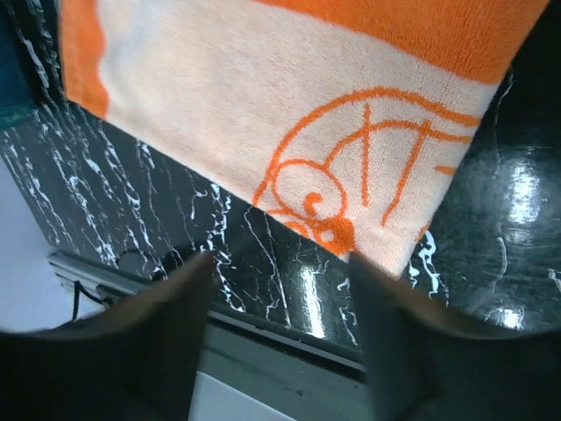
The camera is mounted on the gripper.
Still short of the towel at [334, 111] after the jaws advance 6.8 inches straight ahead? No
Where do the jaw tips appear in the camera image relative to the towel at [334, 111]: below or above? Below
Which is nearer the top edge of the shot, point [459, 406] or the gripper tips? The gripper tips
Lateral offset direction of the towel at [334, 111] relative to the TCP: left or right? Right
